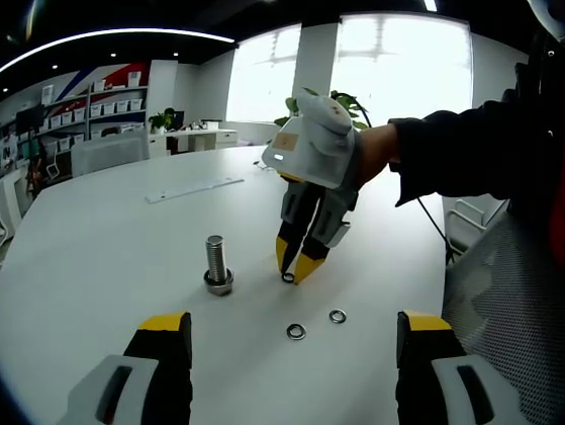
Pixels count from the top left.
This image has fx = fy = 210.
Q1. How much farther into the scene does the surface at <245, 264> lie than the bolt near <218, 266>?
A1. 6.6cm

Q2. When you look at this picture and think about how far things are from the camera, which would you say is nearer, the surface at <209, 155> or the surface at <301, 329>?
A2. The surface at <301, 329>

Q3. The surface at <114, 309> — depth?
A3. 16.7cm

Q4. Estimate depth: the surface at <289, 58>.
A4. 290.8cm

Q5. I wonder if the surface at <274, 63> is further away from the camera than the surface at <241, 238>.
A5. Yes

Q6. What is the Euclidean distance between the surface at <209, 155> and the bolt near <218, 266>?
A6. 92.3cm

